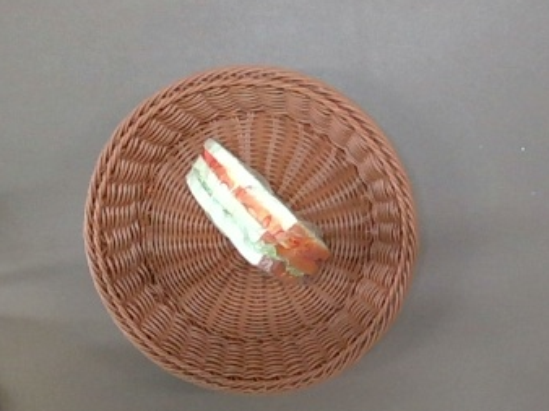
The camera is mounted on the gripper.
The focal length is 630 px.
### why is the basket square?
The basket isn't square, it's round.

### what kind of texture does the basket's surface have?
Woven wicker

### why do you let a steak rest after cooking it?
Resting lets the juices redistribute so the meat stays moist when you cut it.

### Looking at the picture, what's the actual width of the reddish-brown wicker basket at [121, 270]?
approx. 291 mm

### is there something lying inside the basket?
Yes, there's an item with white, green and orange-red colors lying in it.

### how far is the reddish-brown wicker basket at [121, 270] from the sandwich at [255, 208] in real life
approx. 167 mm

